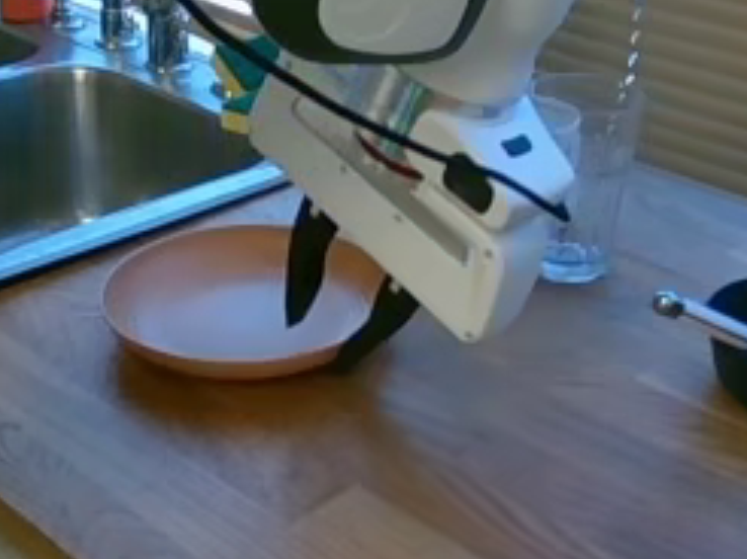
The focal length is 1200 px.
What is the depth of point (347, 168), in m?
0.666
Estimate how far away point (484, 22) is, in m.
0.550
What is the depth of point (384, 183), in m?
0.654
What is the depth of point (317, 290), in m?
0.750
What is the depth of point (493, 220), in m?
0.591
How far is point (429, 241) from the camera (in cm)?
64.3
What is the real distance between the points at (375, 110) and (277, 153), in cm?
11.1
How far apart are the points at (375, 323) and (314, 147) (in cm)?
10.8
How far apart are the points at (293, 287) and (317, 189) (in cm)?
7.7
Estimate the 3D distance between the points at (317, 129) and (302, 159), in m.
0.022
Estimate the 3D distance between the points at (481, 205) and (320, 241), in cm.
14.5
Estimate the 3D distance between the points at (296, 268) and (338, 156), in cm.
9.1
